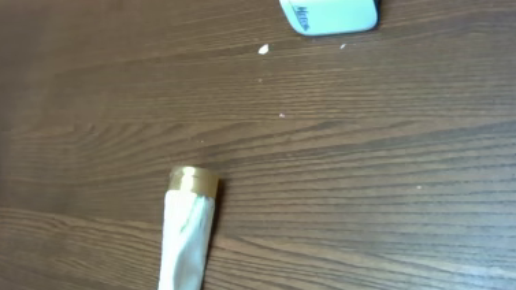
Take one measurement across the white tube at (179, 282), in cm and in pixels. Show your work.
Physical span ≈ 4.0 cm
Edge pixels: (158, 279), (200, 286)
Apparent span = √((200 − 158)² + (286 − 279)²) = 43 px
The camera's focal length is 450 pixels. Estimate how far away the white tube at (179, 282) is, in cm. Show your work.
Distance = focal length × physical span / apparent span = 450 × 4.0 / 43 = 41.9 cm
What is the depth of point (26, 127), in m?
0.65
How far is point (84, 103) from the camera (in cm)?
60.0
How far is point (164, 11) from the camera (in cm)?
57.3
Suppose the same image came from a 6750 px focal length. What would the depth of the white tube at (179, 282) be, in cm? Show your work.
Distance = focal length × physical span / apparent span = 6750 × 4.0 / 43 = 627.9 cm
